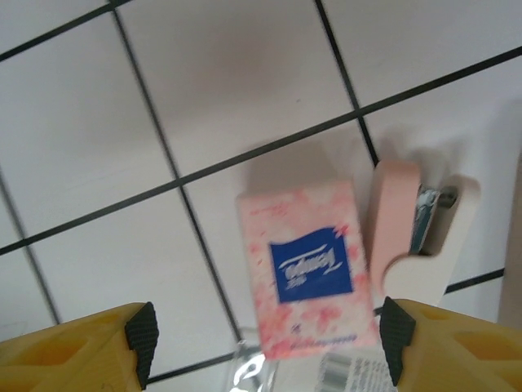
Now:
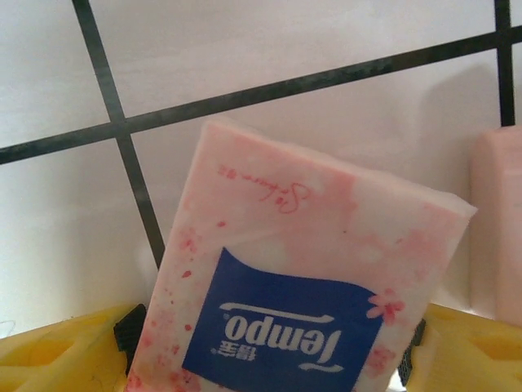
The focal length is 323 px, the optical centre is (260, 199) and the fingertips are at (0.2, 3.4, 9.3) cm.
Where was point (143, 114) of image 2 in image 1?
[191, 174]
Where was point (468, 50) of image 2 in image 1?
[342, 121]
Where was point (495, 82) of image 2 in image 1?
[361, 134]
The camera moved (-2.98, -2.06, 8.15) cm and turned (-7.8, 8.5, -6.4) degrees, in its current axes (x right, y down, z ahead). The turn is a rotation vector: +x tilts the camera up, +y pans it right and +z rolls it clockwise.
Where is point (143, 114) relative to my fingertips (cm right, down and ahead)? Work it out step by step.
Same point in image 1: (191, 174)
Lens distortion: small
With the camera's turn undone = (191, 174) rotated by (7.8, -8.5, 6.4) degrees = (143, 116)
Parallax in y = 116 - 114 = 2 px, too small to triangulate
Estimated depth: about 8.2 cm
Right of the camera = (x - centre x) * depth / focal length = (143 - 260) * 8.2 / 323 = -3.0 cm
Down from the camera = (y - centre y) * depth / focal length = (114 - 199) * 8.2 / 323 = -2.2 cm
Offset = (right, down, depth) - fingertips = (-3.0, -2.2, 8.2) - (0.2, 3.4, 9.3) = (-3.2, -5.6, -1.1) cm
Between the fingers? no
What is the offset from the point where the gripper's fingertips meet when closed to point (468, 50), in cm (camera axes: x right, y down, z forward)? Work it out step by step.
Same point in image 1: (342, 121)
Lens distortion: small
With the camera's turn undone = (342, 121) rotated by (7.8, -8.5, 6.4) degrees = (305, 83)
Parallax in x = 305 - 468 = -163 px
Pixels from centre = 305 - 260 = 45 px
Depth = (focal length * move right - pixels from centre * move ahead) / parallax = (323 * (-2.98) - 45 * 8.15) / (-163) = (-962.54 - 366.75) / (-163) = -1329.29 / (-163) = 8.2 cm
Right of the camera = (x - centre x) * depth / focal length = (468 - 260) * 8.2 / 323 = 5.3 cm
Down from the camera = (y - centre y) * depth / focal length = (50 - 199) * 8.2 / 323 = -3.8 cm
Offset = (right, down, depth) - fingertips = (5.3, -3.8, 8.2) - (0.2, 3.4, 9.3) = (5.1, -7.2, -1.1) cm
Between the fingers? no
